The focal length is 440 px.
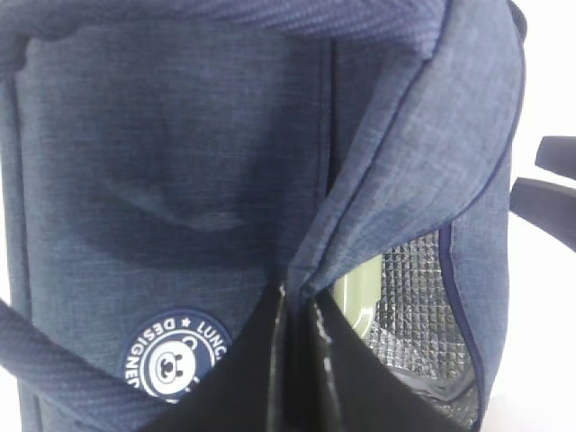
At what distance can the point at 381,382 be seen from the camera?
0.241 ft

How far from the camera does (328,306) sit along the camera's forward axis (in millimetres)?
102

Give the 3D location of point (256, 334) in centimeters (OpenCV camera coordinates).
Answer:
(-0.6, 2.7, 8.9)

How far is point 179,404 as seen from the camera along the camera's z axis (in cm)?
6.6

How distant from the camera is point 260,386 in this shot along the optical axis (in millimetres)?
72

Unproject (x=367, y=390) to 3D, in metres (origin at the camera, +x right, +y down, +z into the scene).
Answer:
(0.013, 0.030, 0.071)

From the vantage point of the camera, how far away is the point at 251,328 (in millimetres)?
92

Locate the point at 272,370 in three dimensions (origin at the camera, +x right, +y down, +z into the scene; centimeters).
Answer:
(-0.3, 3.0, 7.8)

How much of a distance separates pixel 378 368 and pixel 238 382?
0.025 meters

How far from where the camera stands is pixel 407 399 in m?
0.069

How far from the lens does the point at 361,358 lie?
8.1cm

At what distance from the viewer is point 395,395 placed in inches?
2.75

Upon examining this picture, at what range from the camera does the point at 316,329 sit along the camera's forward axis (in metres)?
0.094
